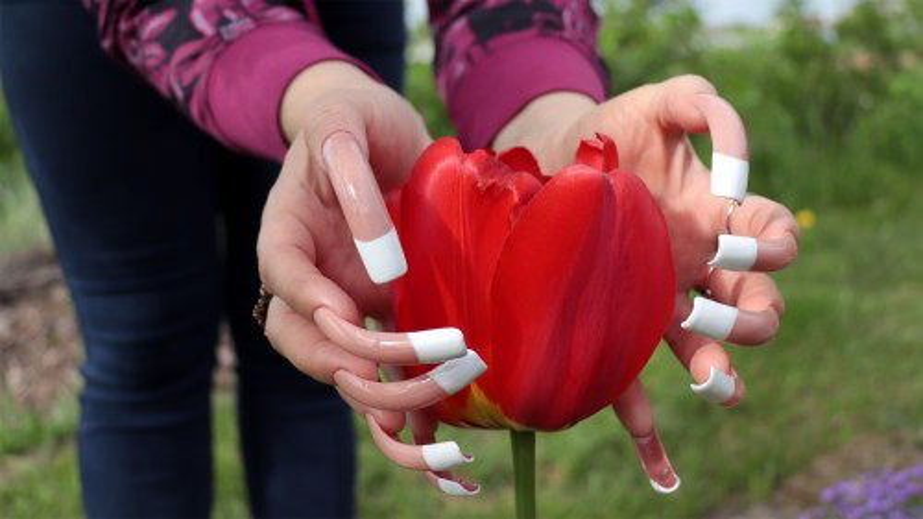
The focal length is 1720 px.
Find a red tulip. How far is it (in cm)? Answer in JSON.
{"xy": [532, 277], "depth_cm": 54.1}
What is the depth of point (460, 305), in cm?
55.7
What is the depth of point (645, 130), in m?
0.654
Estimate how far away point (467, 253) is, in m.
0.557
